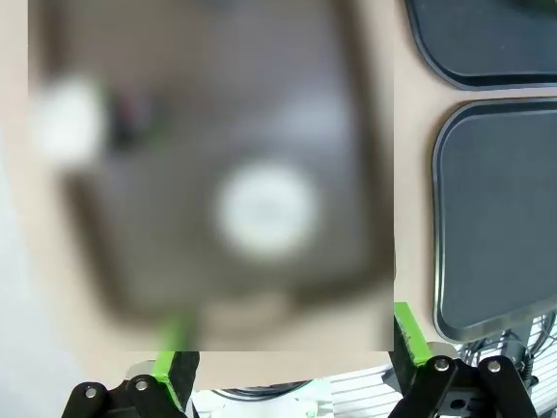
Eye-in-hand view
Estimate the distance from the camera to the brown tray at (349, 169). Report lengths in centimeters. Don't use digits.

Thirty centimetres.

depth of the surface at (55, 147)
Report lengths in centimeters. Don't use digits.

Twenty-nine centimetres.

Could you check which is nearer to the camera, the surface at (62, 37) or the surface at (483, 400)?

The surface at (483, 400).

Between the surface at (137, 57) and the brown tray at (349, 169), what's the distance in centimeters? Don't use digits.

Twenty-one centimetres.

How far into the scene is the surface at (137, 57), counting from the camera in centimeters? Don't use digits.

Twenty-seven centimetres.

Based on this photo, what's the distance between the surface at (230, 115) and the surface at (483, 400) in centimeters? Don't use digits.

Twenty-seven centimetres.

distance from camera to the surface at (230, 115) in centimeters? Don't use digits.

Twenty-nine centimetres.

